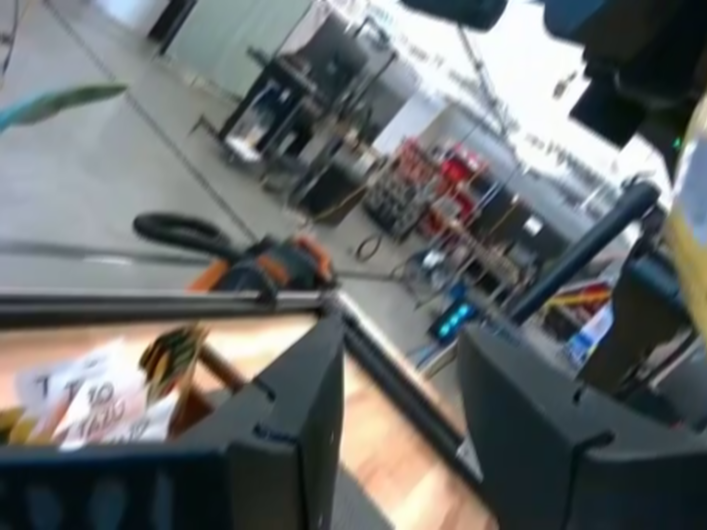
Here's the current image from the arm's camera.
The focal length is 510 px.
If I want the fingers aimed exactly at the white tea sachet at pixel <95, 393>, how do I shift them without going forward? left 15.2 centimeters / down 10.4 centimeters
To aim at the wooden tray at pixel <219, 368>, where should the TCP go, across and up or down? left 11.8 centimeters / down 15.5 centimeters
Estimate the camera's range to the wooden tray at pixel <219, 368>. 38.0 centimeters
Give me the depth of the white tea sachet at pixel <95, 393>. 26.5 centimeters
